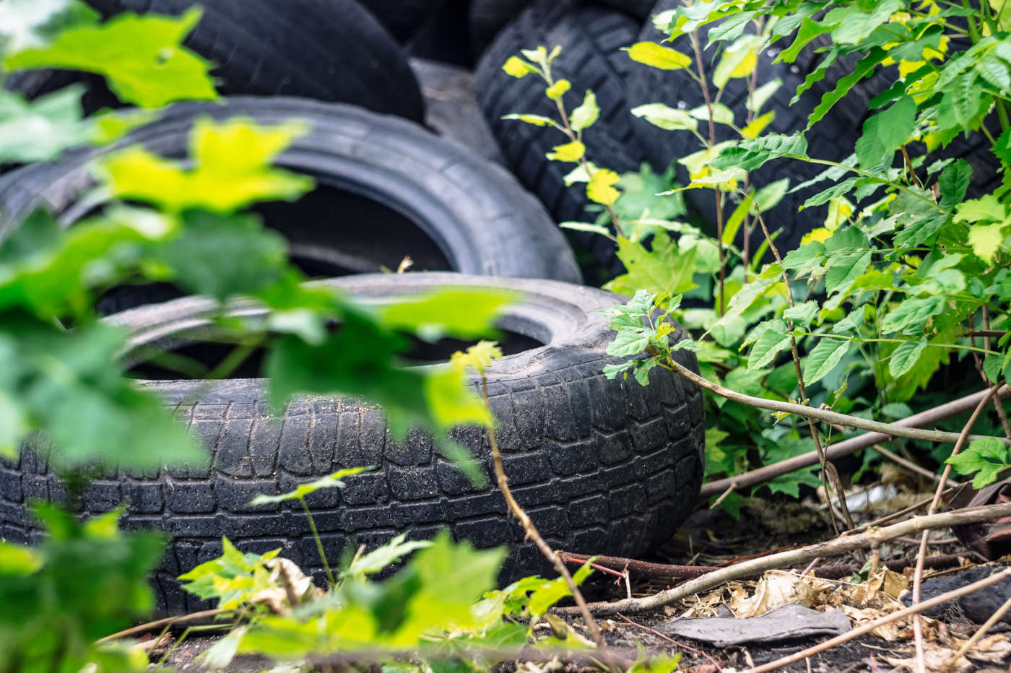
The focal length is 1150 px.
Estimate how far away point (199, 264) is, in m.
0.521
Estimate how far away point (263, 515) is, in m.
0.999
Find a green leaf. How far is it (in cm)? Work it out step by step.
Position in the image: (212, 172)
Endpoints: (107, 180), (307, 176)
Size in the image = √((307 - 107)² + (180 - 176)²) = 200 px
Actual size ≈ 9.0 cm
Depth = focal length × actual size / size in the image = 1150 × 9.0 / 200 = 51.8 cm
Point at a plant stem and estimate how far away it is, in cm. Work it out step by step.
Position in the image: (812, 410)
Endpoints: (662, 364), (955, 440)
Size in the image = √((955 - 662)² + (440 - 364)²) = 303 px
Actual size ≈ 26.1 cm
Depth = focal length × actual size / size in the image = 1150 × 26.1 / 303 = 99.1 cm
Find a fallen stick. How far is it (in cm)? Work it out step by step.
Position in the image: (704, 570)
Endpoints: (558, 554), (955, 564)
Size in the image = √((955 - 558)² + (564 - 554)²) = 397 px
Actual size ≈ 36.0 cm
Depth = focal length × actual size / size in the image = 1150 × 36.0 / 397 = 104.3 cm
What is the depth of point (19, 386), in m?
0.523
